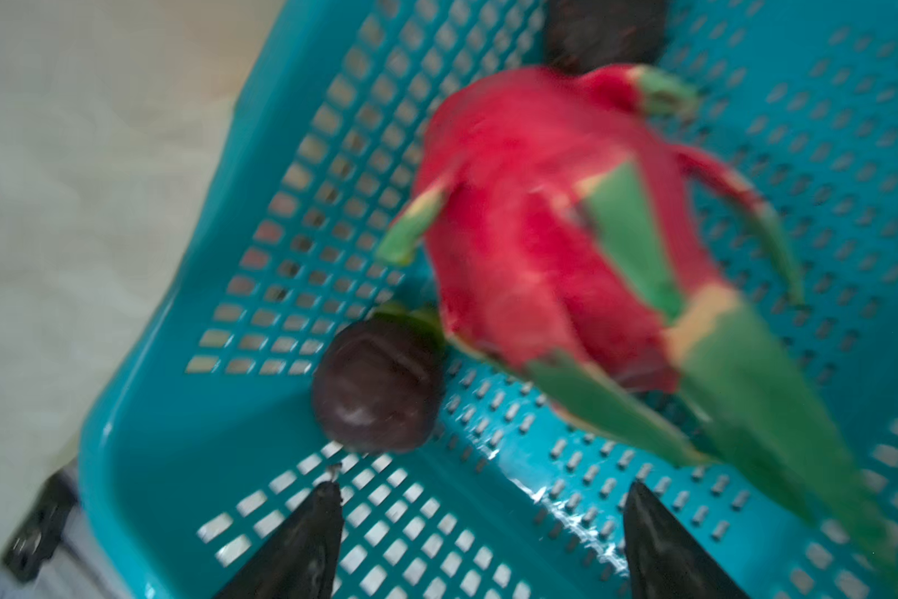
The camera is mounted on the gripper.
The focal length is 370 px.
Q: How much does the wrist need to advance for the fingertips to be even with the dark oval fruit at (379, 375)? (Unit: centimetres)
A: About 6.0 centimetres along the axis.
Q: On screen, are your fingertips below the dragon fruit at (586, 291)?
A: Yes.
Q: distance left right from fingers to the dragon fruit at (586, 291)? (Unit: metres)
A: Should be 0.024 metres to the right.
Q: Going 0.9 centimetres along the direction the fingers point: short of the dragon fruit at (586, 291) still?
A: yes
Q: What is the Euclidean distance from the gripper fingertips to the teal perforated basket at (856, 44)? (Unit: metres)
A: 0.216 metres in a straight line.
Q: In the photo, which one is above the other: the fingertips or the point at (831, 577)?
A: The fingertips appear above the point at (831, 577) in the photo.
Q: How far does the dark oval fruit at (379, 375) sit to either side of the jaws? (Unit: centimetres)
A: I'd say 4.7 centimetres to the left.
